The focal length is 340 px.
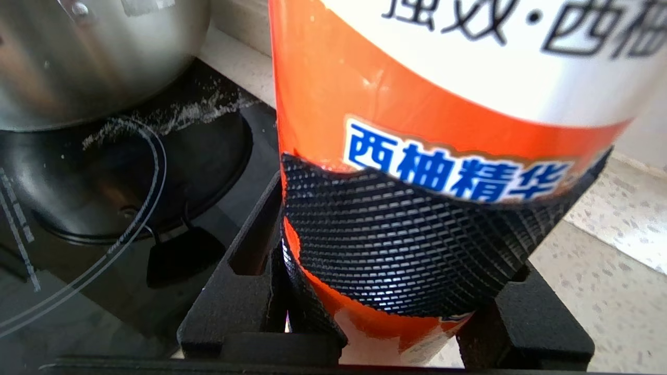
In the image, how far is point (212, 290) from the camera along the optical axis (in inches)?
3.15

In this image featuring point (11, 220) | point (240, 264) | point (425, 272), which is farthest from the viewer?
point (11, 220)

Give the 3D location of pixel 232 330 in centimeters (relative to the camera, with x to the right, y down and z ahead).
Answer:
(-2.2, 3.0, 7.1)

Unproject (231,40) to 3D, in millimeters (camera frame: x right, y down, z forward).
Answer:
(-103, -148, 331)

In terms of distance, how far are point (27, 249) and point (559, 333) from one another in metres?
0.241

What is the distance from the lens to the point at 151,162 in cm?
22.2

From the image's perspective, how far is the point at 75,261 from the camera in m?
0.176

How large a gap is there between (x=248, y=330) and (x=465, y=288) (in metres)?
0.046

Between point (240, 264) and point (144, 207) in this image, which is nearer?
point (240, 264)

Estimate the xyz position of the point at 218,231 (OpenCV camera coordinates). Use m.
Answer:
(-0.065, 0.022, 0.187)

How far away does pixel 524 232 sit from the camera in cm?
5.8

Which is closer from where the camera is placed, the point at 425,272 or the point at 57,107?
the point at 425,272

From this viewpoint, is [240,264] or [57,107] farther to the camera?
[57,107]

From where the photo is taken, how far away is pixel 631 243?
0.173 metres

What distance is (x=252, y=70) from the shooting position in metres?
0.297

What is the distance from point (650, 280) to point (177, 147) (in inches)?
11.07

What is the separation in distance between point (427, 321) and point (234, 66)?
289 mm

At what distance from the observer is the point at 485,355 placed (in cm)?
8.0

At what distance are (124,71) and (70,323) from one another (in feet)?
0.558

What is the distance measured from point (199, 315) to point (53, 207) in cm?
18.7

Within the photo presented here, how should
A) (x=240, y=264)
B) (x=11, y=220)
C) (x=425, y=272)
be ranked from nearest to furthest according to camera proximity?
(x=425, y=272) < (x=240, y=264) < (x=11, y=220)

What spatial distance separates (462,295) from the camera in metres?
0.069

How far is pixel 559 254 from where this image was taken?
17.5 centimetres
